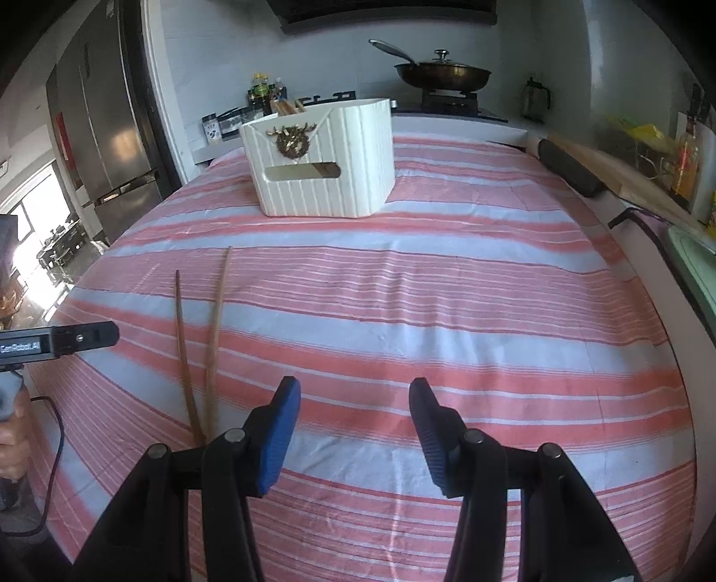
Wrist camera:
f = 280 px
Depth-wise, of point (x=373, y=423) and point (x=308, y=95), the nearer is point (x=373, y=423).
Along the camera's viewing axis, point (x=423, y=108) is 0.657 m out.
The photo places point (x=200, y=147) at a depth of 0.750 m.
